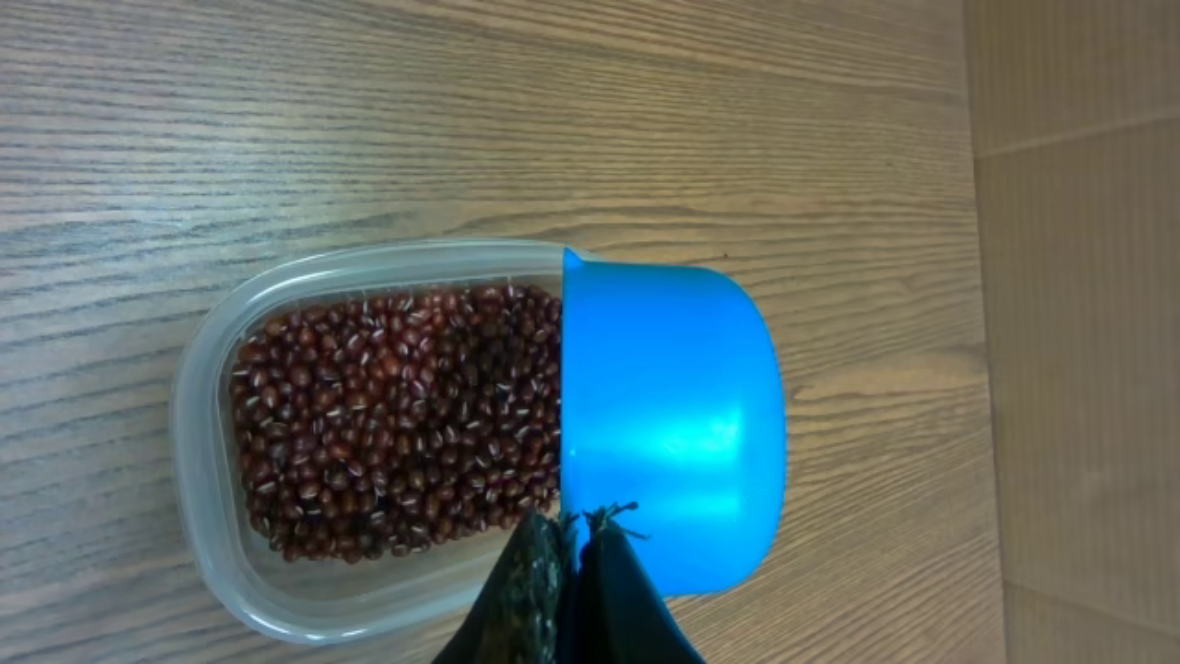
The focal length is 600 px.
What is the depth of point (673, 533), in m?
0.109
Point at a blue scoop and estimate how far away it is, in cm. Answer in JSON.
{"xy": [673, 406], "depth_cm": 10.9}
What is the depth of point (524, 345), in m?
0.233
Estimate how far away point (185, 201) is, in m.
0.215
